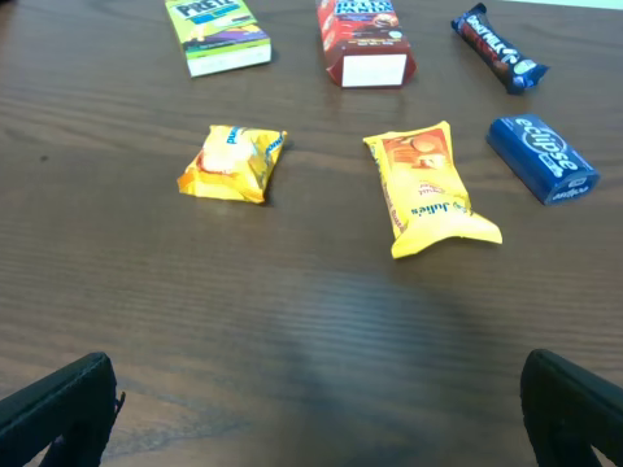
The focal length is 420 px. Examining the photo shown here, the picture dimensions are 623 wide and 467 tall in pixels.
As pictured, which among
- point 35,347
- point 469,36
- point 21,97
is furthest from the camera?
point 469,36

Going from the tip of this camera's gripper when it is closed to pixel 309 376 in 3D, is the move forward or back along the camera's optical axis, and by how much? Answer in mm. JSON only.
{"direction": "forward", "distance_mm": 121}

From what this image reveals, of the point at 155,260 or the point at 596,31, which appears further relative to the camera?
the point at 596,31

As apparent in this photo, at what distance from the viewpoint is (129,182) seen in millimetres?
300

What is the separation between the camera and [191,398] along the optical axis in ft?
0.681

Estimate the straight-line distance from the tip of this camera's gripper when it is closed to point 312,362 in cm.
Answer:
13.0

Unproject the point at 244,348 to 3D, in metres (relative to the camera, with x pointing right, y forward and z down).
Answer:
(-0.036, 0.225, 0.061)

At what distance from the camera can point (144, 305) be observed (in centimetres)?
23.9

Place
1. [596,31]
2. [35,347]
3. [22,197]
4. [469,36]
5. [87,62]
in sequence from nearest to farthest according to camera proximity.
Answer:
[35,347]
[22,197]
[87,62]
[469,36]
[596,31]

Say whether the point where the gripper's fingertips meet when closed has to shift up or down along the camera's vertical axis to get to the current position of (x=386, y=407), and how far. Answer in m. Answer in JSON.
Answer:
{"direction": "down", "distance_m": 0.052}

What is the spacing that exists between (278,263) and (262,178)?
2.43 inches

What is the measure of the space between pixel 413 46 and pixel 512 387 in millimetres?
355

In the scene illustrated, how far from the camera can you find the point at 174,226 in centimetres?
27.6

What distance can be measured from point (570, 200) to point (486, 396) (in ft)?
0.558

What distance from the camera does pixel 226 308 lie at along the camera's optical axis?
0.240 meters

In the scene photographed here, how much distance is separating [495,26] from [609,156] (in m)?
0.226

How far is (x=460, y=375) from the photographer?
0.219 m

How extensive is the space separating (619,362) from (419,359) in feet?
0.357

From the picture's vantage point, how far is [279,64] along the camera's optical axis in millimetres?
407

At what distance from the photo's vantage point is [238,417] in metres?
0.203

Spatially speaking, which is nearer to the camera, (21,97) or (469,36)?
(21,97)

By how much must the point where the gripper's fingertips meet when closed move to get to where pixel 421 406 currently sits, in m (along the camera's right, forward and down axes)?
(0.055, 0.114, 0.052)

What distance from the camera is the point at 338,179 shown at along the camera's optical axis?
12.13 inches

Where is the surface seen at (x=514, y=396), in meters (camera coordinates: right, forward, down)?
(0.103, 0.213, 0.083)

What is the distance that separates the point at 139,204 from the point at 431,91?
27.2 centimetres

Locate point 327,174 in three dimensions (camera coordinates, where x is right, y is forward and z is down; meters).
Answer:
(0.012, 0.311, -0.044)

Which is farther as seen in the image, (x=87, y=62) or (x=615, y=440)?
(x=87, y=62)
